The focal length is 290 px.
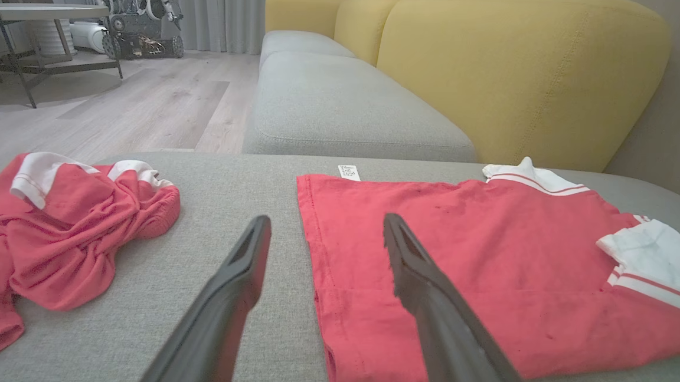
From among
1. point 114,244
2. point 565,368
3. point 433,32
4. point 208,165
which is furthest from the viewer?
point 433,32

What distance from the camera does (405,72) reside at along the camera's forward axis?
1233mm

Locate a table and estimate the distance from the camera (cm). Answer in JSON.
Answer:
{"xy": [24, 15], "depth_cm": 122.7}

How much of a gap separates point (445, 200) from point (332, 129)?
0.358m

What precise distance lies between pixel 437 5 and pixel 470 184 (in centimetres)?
96.9

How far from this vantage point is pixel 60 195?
219 millimetres

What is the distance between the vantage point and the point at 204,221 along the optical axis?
29.0cm

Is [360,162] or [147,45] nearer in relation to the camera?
[360,162]

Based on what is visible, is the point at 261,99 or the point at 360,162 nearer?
the point at 360,162

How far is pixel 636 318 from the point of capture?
0.236 m

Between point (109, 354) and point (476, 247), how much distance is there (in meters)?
0.313

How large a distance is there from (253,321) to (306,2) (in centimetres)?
287.4

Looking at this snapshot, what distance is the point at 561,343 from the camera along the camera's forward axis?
212 mm

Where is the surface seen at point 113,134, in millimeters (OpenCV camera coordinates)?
(-1025, -259, 1236)

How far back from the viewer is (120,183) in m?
0.263

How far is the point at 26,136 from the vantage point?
1.125m

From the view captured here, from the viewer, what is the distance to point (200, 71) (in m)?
2.388

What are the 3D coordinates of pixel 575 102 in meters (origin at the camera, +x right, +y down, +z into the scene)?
(0.496, -0.186, 0.618)
